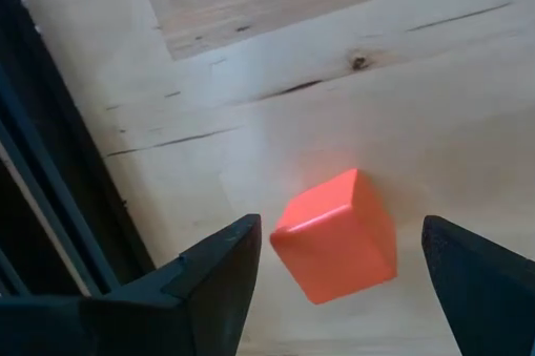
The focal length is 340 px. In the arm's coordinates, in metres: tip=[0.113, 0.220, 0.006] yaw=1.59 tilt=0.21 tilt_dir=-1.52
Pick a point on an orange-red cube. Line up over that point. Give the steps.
Orange-red cube: pixel (336, 236)
Where the gripper would land: (349, 232)
Error right in the picture ~ -0.003 m
Error up in the picture ~ 0.003 m
Picture right, in the arm's axes = (cos(yaw), sin(yaw)) = (cos(1.59), sin(1.59)) = (-0.019, 1.000)
Picture up, in the arm's axes = (-sin(yaw), cos(yaw)) = (-1.000, -0.019)
Move = error right * picture right + error up * picture up = -0.003 * (-0.019, 1.000) + 0.003 * (-1.000, -0.019) = (-0.003, -0.003) m
Target = tip + move = (0.113, 0.220) + (-0.003, -0.003) = (0.110, 0.217) m
Length of the move = sqrt((-0.003)**2 + (-0.003)**2) = 0.004 m
Lined up before the move (within 0.02 m)? 0.004 < 0.02, so yes
